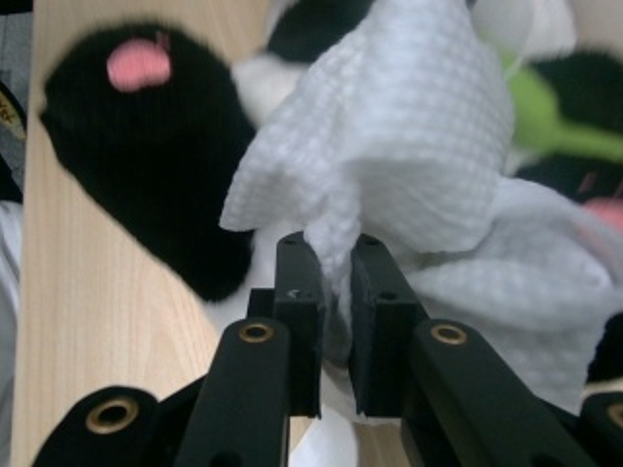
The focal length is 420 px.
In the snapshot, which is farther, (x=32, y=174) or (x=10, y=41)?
(x=10, y=41)

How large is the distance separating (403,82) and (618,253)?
52 mm

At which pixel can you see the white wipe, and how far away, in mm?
[398, 137], 78 mm

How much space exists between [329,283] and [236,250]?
3.9 cm

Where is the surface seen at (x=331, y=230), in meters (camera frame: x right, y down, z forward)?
(0.004, -0.001, 0.091)

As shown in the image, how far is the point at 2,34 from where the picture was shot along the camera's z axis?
1352 millimetres

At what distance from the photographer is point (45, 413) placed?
7.01 inches

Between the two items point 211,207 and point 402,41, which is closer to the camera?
point 402,41

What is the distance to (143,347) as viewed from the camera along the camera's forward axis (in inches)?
7.53

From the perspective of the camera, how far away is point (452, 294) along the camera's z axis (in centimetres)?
9.2

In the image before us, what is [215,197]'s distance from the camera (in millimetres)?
131

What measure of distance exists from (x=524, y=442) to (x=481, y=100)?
62 mm

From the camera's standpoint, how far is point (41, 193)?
23.3 centimetres

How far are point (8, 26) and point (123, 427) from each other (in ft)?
5.98

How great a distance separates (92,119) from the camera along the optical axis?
0.400 feet

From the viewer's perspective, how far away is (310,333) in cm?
7.5

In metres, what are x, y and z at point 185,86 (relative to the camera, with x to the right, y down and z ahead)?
(-0.039, -0.046, 0.128)

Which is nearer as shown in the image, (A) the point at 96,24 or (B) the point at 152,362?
(B) the point at 152,362
